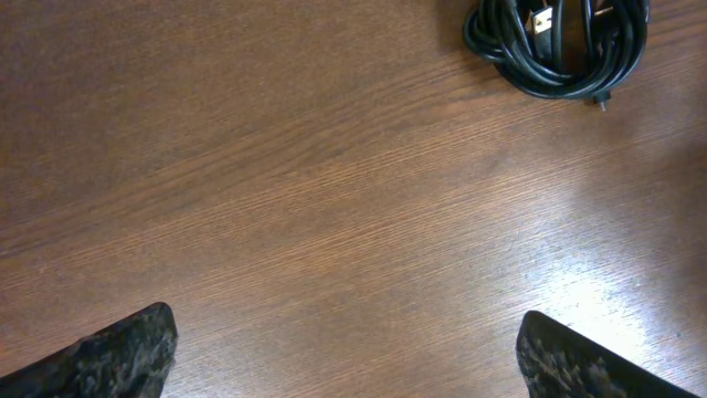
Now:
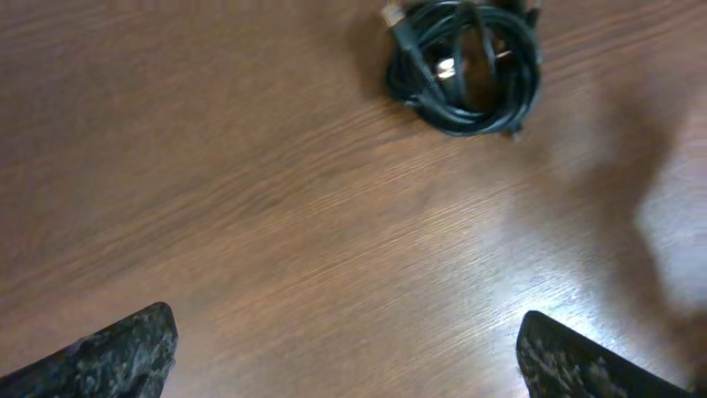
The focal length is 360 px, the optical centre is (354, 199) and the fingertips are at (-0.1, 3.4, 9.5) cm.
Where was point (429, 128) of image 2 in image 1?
[509, 88]
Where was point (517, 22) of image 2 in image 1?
out of view
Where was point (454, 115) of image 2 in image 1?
[541, 75]
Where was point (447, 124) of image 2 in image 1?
[531, 84]
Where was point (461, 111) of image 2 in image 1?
[549, 71]
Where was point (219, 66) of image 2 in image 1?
[292, 4]
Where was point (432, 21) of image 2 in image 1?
out of view
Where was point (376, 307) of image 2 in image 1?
[430, 270]
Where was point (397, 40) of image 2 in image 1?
out of view
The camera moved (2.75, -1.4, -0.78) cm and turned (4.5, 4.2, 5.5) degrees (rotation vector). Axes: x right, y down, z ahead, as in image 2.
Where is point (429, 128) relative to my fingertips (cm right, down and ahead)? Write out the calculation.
Match in image 1: (509, 88)
Lens distortion: small
Corrected for the turn = (509, 88) rotated by (-4.5, -4.2, -5.5) degrees = (466, 108)
Disparity in x = 466 - 429 = 37 px
Pixels from centre = 466 - 354 = 112 px
Depth = (focal length * move right - pixels from centre * move ahead) / disparity = (360 * 2.75 - 112 * (-0.78)) / 37 = (990 - (-87.36)) / 37 = 1077.36 / 37 = 29.1 cm
Right of the camera = (x - centre x) * depth / focal length = (429 - 354) * 29.1 / 360 = 6.1 cm
Down from the camera = (y - centre y) * depth / focal length = (128 - 199) * 29.1 / 360 = -5.7 cm
Offset = (right, down, depth) - fingertips = (6.1, -5.7, 29.1) - (-0.1, 3.4, 9.5) = (6.2, -9.1, 19.6) cm
Would closing now pinch that exact spot? no
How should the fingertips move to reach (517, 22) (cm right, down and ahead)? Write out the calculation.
Match in image 1: out of view, so can't triangulate
Estimated depth: about 26.2 cm
Right of the camera: about 12.0 cm
Down from the camera: about -13.0 cm
Offset = (right, down, depth) - fingertips = (12.0, -13.0, 26.2) - (-0.1, 3.4, 9.5) = (12.1, -16.4, 16.7) cm
Would closing now pinch that exact spot? no
